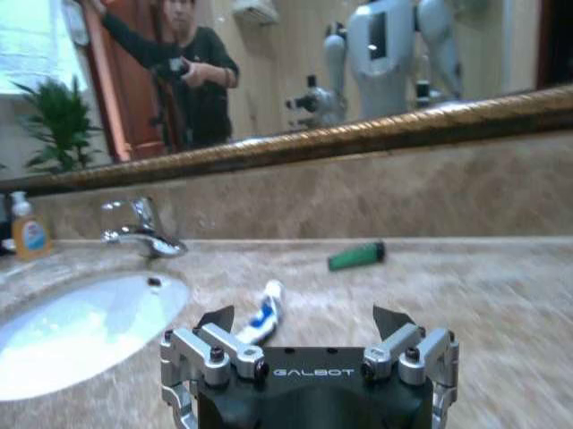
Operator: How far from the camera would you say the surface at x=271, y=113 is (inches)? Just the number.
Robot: 110.2
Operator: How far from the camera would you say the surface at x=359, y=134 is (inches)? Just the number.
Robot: 21.4
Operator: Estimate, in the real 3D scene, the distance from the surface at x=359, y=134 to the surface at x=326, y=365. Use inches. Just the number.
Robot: 18.3
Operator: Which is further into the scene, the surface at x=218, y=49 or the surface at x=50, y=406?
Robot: surface at x=218, y=49
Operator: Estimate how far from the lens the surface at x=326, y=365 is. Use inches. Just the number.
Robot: 5.0
